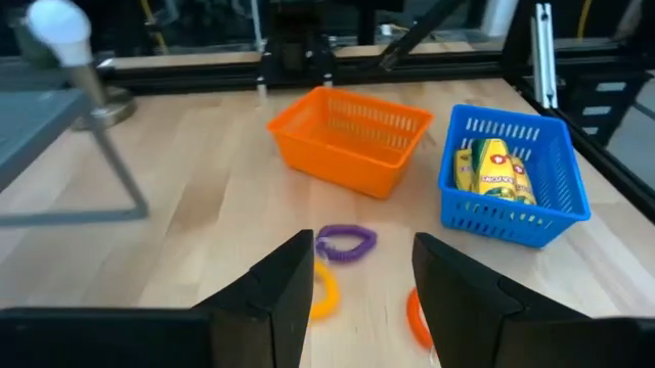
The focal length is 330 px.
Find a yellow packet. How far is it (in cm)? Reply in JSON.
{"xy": [492, 168], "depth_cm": 34.0}
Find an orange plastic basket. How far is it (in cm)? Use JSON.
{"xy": [346, 133], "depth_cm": 46.1}
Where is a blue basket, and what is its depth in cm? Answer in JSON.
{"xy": [513, 221], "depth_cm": 29.5}
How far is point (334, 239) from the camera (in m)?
0.327
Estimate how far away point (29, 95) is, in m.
0.275
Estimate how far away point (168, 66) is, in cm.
63.4
